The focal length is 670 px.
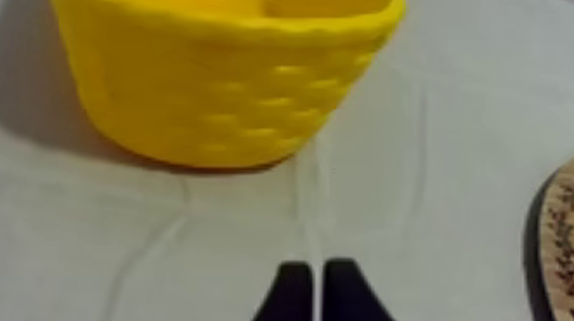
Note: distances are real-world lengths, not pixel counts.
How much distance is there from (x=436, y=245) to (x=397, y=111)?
124mm

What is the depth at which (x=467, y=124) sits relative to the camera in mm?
494

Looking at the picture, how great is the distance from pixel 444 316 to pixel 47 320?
0.208 metres

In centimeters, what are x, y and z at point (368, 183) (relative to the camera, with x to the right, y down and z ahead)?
(5.1, 1.4, 42.0)

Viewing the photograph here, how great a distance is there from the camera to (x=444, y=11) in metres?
0.622

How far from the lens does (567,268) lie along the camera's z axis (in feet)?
1.277

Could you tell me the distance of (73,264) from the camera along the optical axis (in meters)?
0.322

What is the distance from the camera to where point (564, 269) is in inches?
15.28

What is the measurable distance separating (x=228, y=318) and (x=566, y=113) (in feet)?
1.218

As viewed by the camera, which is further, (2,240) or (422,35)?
(422,35)

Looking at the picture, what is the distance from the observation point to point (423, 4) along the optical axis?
622 millimetres

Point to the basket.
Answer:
(222, 2)

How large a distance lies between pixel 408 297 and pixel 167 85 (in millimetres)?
171

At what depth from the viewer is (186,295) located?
0.326 m

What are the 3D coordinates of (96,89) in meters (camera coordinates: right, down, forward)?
(-0.101, -0.037, 0.344)

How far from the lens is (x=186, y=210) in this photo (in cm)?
36.8

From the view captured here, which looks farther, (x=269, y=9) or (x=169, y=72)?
(x=269, y=9)

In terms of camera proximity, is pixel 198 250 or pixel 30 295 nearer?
pixel 30 295
